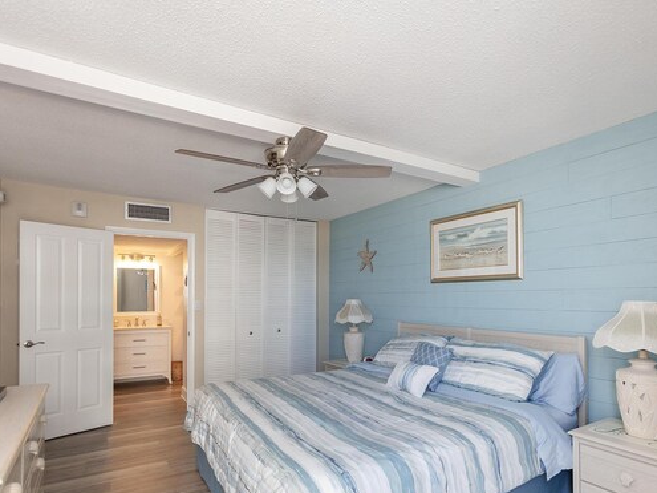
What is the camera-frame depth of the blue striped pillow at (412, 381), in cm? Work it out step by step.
Opposite edges: (391, 371), (430, 384)
Real size across the view ~ 30.1 cm
Size in pixels = sqrt((430 - 391)**2 + (384 - 371)**2) = 41 px
Focal length ~ 400 px
Distance = focal length * real size / size in pixels = 400 * 30.1 / 41 = 293.7 cm
